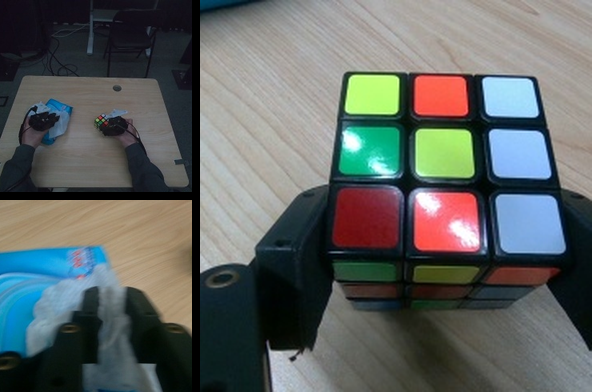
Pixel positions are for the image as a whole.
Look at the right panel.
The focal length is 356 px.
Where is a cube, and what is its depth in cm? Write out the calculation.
Position in the image: (444, 156)
Endpoints: (331, 191), (558, 191)
Size in pixels = 558 - 331 = 227 px
Real size ~ 4.7 cm
Distance from the camera = focal length * real size / size in pixels = 356 * 4.7 / 227 = 7.4 cm
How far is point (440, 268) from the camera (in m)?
0.070
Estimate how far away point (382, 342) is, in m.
0.120
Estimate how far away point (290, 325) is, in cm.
6.7
